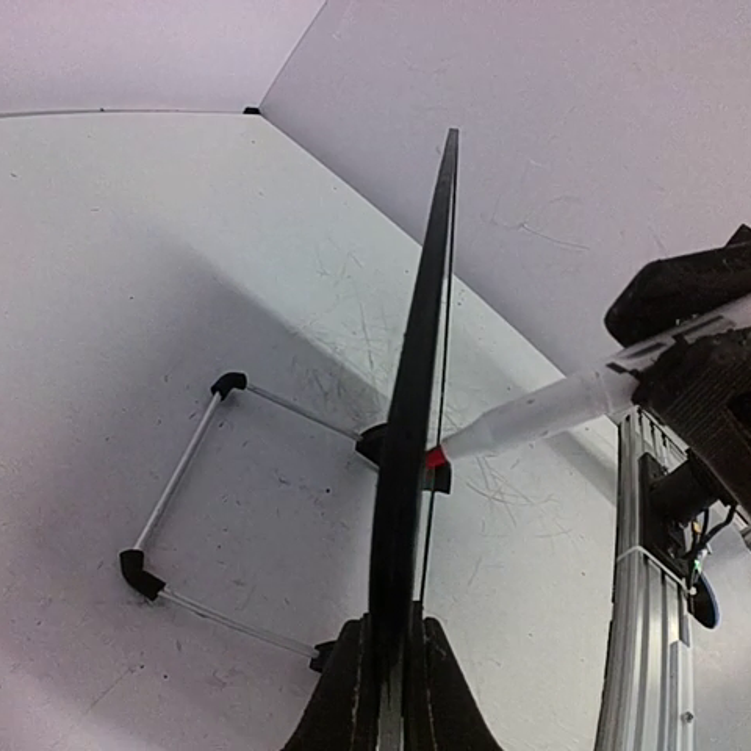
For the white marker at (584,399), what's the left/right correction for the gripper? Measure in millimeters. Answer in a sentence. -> Lining my fingers up with the white marker at (584,399) takes a sideways move of 31 mm right.
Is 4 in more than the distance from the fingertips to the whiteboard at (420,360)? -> Yes.
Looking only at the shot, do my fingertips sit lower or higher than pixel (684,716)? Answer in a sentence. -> The fingertips are higher in the shot.
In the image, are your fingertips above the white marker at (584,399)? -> No.
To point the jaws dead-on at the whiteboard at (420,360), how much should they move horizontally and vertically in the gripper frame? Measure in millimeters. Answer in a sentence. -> To center the whiteboard at (420,360) on the tool axis, the gripper moves 4 mm right and 49 mm up.
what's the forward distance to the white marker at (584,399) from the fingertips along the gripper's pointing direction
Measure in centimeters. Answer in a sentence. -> Only counting the approach direction, the white marker at (584,399) is forward of the fingertip plane by 1.2 cm.
